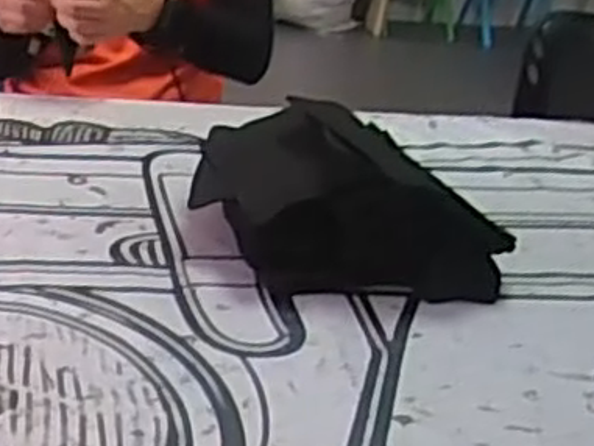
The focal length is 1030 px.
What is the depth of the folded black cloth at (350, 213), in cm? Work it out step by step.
Opposite edges: (259, 118), (488, 303)
Actual size ≈ 28.1 cm
Size in the image = √((488 − 259)² + (303 − 118)²) = 294 px
Distance from the camera = focal length × actual size ÷ size in the image = 1030 × 28.1 ÷ 294 = 98.4 cm
